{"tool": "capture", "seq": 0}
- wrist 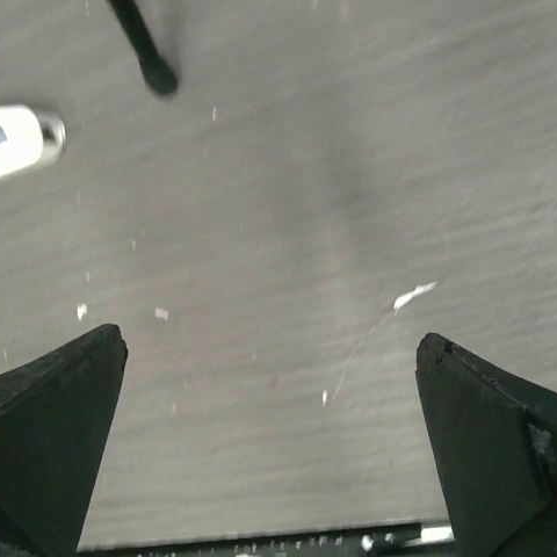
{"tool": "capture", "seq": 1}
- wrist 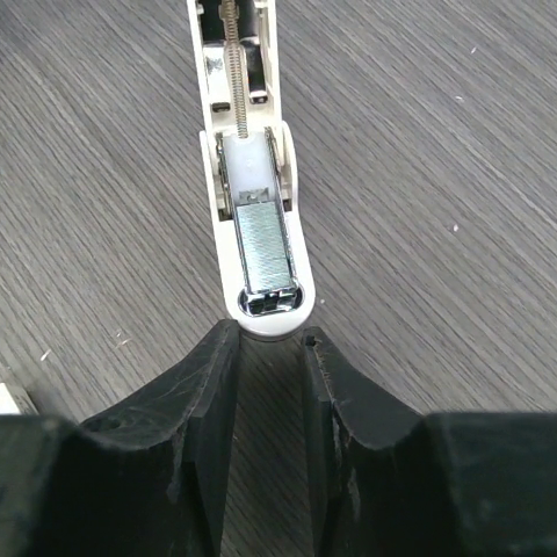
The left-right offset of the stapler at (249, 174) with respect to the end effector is 0.6 centimetres left.
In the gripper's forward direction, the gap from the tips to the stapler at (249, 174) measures 3.6 centimetres.
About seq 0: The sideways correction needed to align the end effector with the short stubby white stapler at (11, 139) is 17.0 centimetres left.
